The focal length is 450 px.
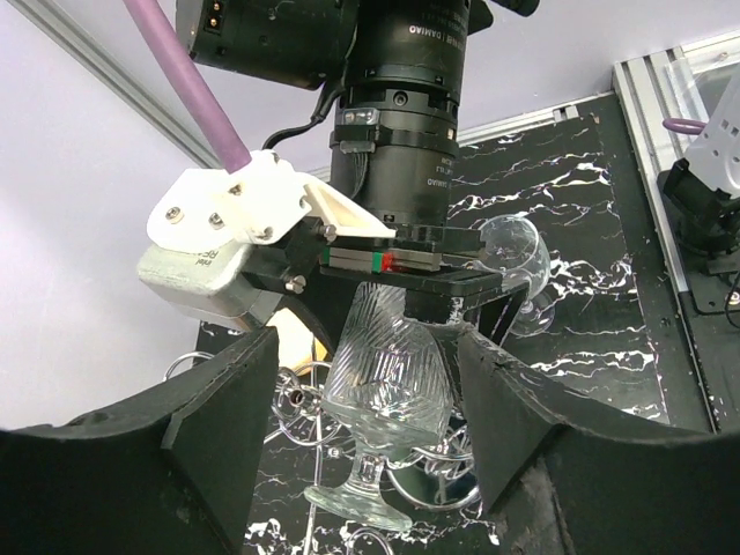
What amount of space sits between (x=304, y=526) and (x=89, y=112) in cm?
68.6

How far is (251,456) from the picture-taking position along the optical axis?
11.8 cm

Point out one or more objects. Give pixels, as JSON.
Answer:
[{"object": "wine glass", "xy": [385, 387]}]

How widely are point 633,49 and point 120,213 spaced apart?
0.82 m

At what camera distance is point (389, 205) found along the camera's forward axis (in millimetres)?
188

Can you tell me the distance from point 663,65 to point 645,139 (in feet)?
0.43

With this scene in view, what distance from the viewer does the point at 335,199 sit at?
14.8cm

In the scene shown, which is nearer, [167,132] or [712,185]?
[712,185]

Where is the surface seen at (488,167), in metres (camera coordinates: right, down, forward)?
(0.185, -0.182, 0.713)

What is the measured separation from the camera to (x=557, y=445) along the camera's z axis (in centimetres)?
7.2

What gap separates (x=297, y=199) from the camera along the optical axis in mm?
130

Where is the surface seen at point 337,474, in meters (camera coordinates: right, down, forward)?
(-0.047, 0.263, 0.613)

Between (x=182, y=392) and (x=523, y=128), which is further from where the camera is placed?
(x=523, y=128)

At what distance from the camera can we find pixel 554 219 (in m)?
0.63

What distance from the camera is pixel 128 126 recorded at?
749 millimetres

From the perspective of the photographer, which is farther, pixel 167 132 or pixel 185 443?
pixel 167 132

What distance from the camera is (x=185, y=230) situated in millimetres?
134

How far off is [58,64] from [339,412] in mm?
721
